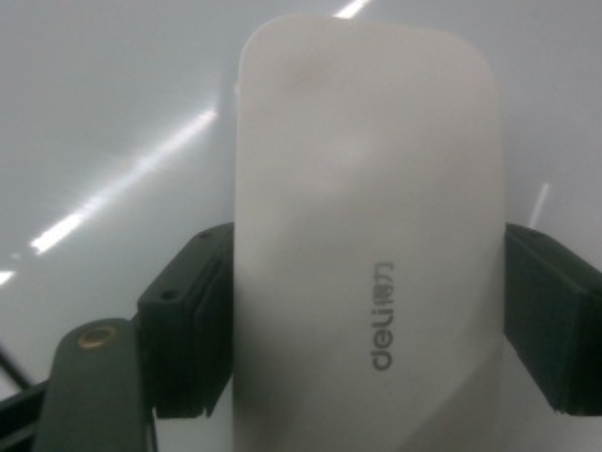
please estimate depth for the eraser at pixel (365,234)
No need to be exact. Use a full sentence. The photo places the eraser at pixel (365,234) at a depth of 0.09 m.
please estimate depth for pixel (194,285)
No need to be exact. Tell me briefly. The photo places pixel (194,285) at a depth of 0.08 m.
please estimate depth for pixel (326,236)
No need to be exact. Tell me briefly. The photo places pixel (326,236) at a depth of 0.09 m.
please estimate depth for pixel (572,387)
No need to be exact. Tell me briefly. The photo places pixel (572,387) at a depth of 0.07 m.
